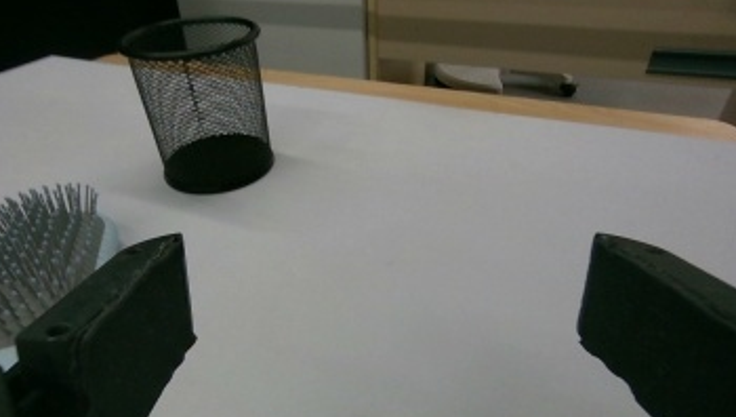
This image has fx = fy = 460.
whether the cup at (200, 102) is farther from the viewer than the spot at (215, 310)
Yes

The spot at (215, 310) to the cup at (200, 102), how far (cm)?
roughly 13.3 centimeters

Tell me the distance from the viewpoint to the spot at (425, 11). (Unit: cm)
I'd say 142.6 centimeters.

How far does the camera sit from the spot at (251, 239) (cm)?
27.3 centimeters.

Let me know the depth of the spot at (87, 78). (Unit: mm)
Maybe 534 millimeters.

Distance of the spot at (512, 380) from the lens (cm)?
About 19.0 centimeters from the camera.

